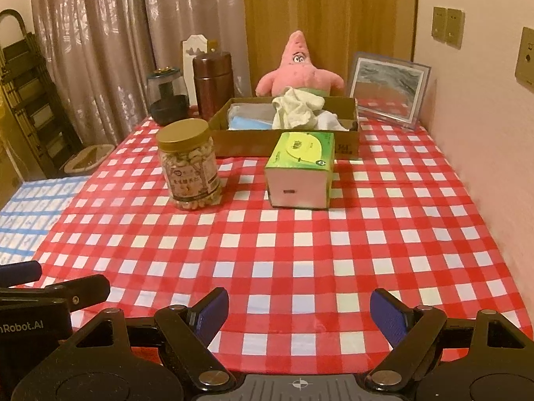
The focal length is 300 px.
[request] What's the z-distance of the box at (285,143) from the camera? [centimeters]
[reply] About 47.8cm.
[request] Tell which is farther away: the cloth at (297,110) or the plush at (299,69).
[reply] It would be the plush.
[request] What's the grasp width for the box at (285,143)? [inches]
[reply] 3.9in
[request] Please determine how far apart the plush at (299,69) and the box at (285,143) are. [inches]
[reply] Straight line: 13.4in.
